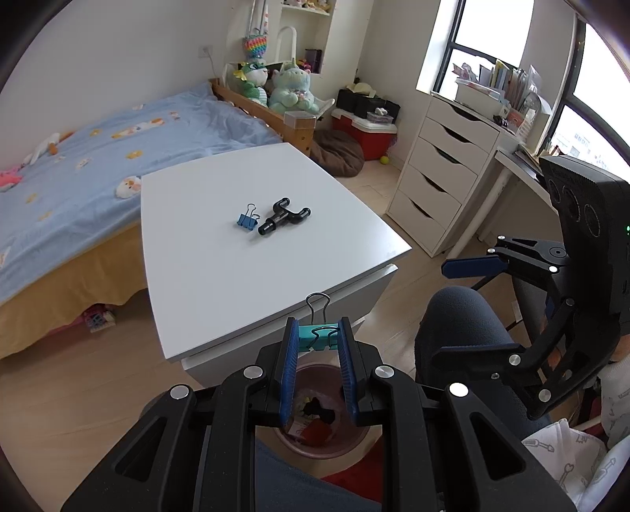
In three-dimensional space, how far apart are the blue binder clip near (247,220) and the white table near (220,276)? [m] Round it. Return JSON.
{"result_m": 0.09}
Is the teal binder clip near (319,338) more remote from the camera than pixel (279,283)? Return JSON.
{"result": false}
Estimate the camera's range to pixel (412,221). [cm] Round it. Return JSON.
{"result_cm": 111}
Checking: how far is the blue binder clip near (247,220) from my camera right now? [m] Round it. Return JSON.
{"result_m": 0.31}
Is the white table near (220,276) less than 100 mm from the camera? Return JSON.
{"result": false}
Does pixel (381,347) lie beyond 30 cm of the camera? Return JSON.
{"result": true}
